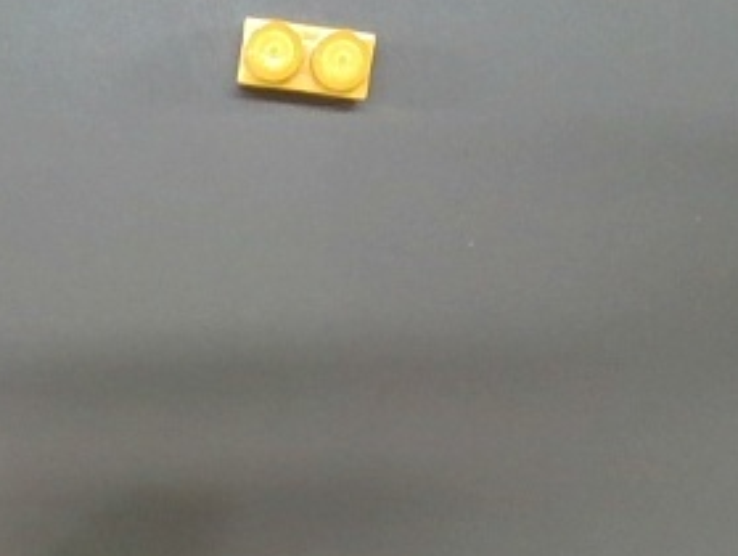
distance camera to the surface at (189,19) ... 51.8 cm
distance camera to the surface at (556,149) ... 55.3 cm
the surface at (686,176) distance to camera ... 56.5 cm
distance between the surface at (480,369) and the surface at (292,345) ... 10.1 cm
